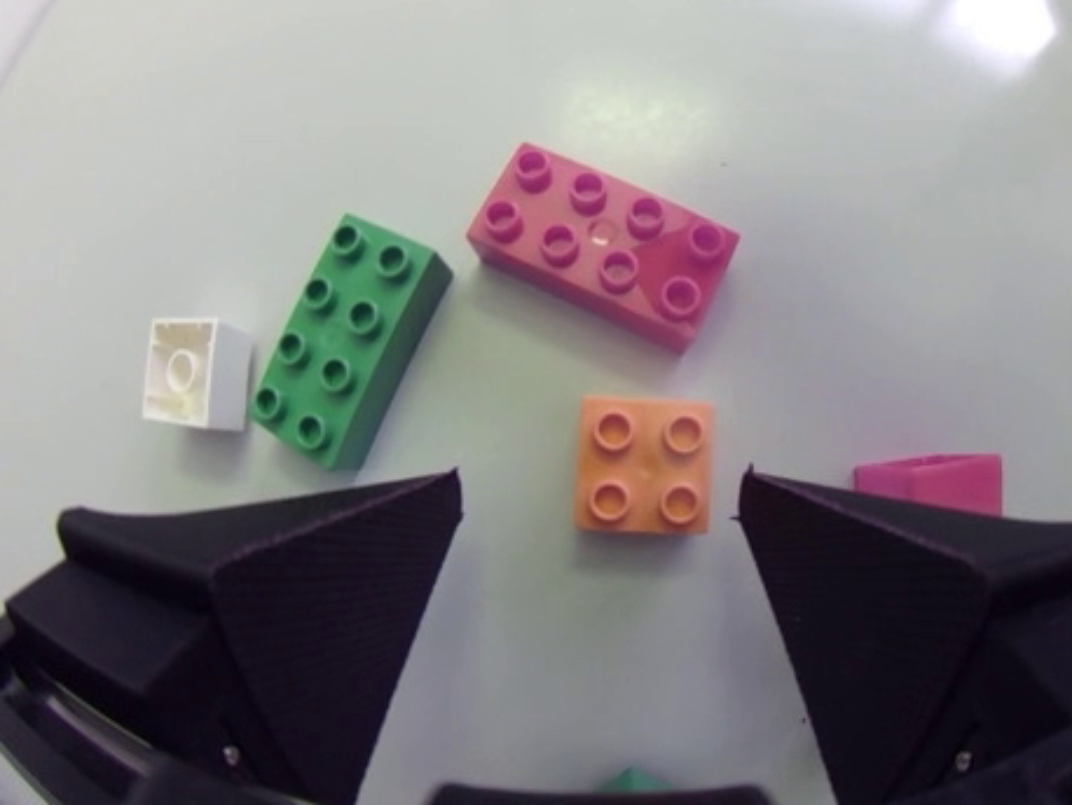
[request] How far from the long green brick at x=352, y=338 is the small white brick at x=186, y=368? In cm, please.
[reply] 6.0 cm
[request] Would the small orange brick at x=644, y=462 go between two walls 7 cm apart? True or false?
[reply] true
